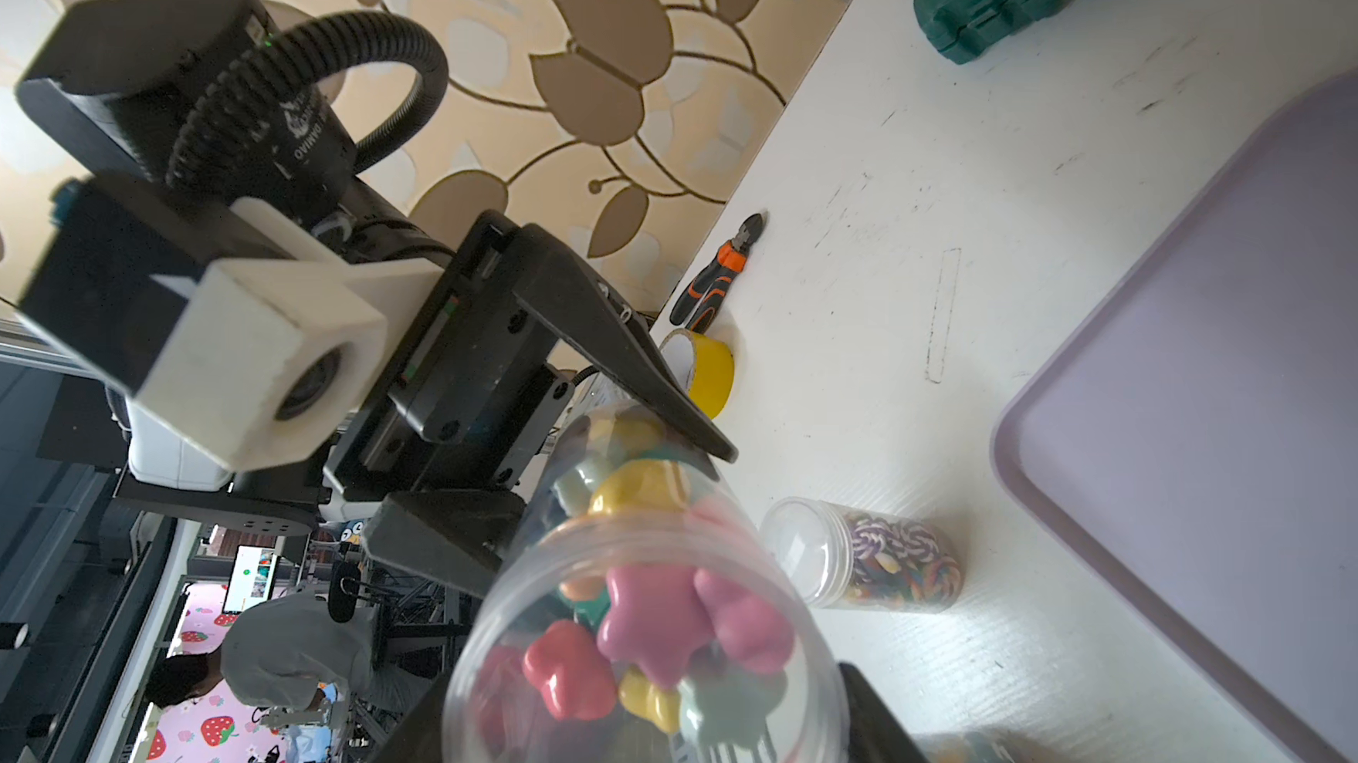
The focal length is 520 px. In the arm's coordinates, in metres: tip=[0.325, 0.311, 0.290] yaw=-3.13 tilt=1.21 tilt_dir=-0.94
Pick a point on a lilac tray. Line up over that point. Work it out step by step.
Lilac tray: pixel (1175, 444)
Where the gripper would land: (1148, 673)
Offset right in the image ≈ 0.037 m
Offset up in the image ≈ 0.092 m
Image right, in the arm's axes = (cos(yaw), sin(yaw)) = (cos(-3.13), sin(-3.13)) = (-1.000, -0.012)
Image up, in the arm's axes = (-sin(yaw), cos(yaw)) = (0.012, -1.000)
Move = offset right × image right + offset up × image up = 0.037 × (-1.000, -0.012) + 0.092 × (0.012, -1.000) = (-0.036, -0.092) m
New position = tip + move = (0.325, 0.311) + (-0.036, -0.092) = (0.289, 0.219) m
Distance to move = √((-0.036)² + (-0.092)²) = 0.099 m
Lined up before moving (within 0.02 m)? 0.099 ≥ 0.02, so no
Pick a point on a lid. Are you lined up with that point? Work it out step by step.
Lid: pixel (804, 538)
Where the gripper would land: (1148, 673)
Offset right in the image ≈ -0.089 m
Offset up in the image ≈ 0.058 m
Image right, in the arm's axes = (cos(yaw), sin(yaw)) = (cos(-3.13), sin(-3.13)) = (-1.000, -0.012)
Image up, in the arm's axes = (-sin(yaw), cos(yaw)) = (0.012, -1.000)
Move = offset right × image right + offset up × image up = -0.089 × (-1.000, -0.012) + 0.058 × (0.012, -1.000) = (0.090, -0.057) m
New position = tip + move = (0.325, 0.311) + (0.090, -0.057) = (0.415, 0.254) m
Distance to move = √(0.090² + (-0.057)²) = 0.107 m
Lined up (within 0.02 m)? 0.107 ≥ 0.02, so no
